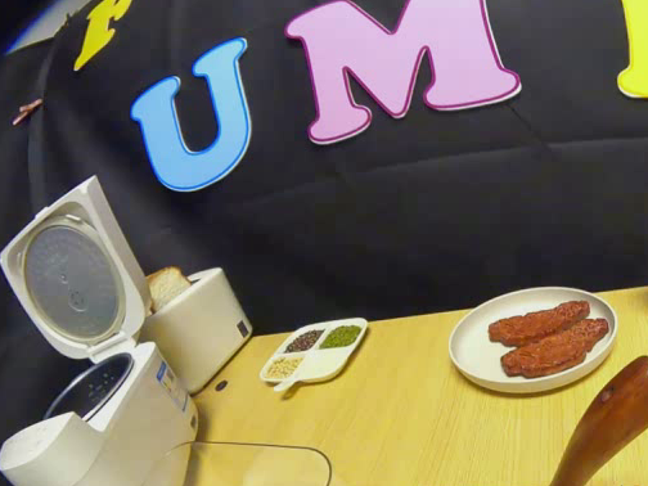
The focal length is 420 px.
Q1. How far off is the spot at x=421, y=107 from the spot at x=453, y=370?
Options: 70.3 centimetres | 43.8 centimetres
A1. 43.8 centimetres

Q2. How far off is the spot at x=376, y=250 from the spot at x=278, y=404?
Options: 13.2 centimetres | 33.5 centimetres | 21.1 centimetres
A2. 33.5 centimetres

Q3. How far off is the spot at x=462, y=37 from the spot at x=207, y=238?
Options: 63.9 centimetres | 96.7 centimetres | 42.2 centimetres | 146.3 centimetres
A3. 63.9 centimetres

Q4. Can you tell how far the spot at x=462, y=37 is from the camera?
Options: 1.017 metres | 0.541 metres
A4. 0.541 metres

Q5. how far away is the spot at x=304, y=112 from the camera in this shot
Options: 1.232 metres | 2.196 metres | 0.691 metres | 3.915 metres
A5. 0.691 metres

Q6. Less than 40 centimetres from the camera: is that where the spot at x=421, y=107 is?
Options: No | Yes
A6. No

